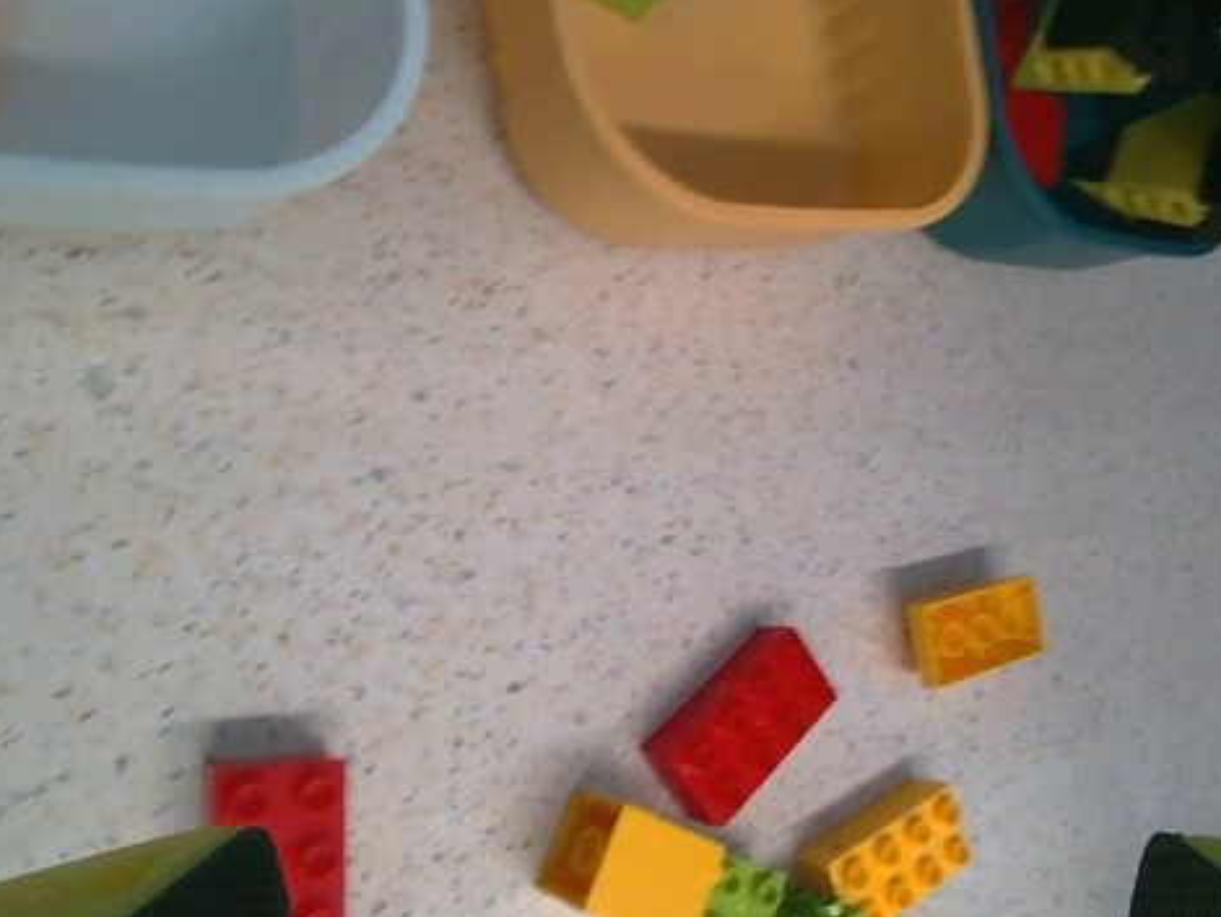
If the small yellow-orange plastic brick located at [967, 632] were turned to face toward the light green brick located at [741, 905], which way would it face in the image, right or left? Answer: Left.
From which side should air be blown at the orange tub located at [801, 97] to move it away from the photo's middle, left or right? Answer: Left.
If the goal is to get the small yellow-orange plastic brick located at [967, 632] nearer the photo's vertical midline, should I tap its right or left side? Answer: Right.
